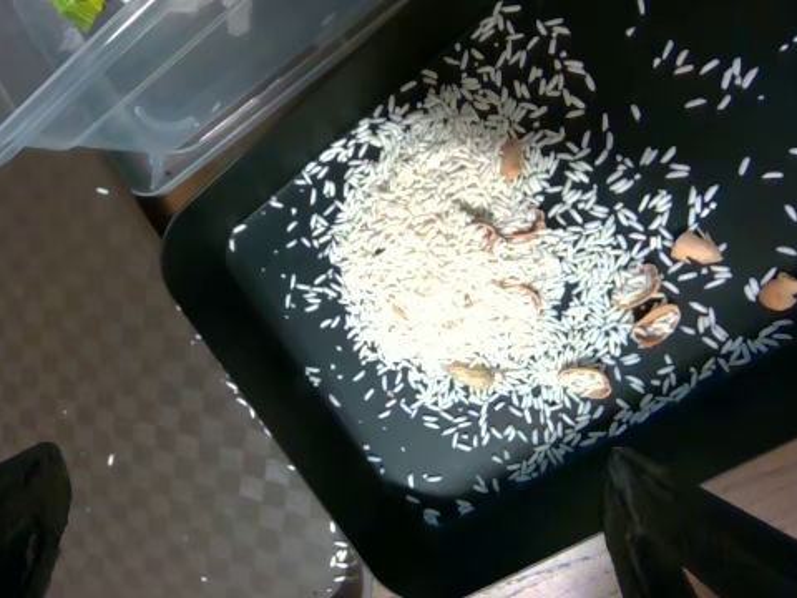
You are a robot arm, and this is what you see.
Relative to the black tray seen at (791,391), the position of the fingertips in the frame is lower.
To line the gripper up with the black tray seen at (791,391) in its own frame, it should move 16 cm to the right and 3 cm down.
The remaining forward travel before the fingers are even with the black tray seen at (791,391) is 8 cm.
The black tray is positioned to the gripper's right.
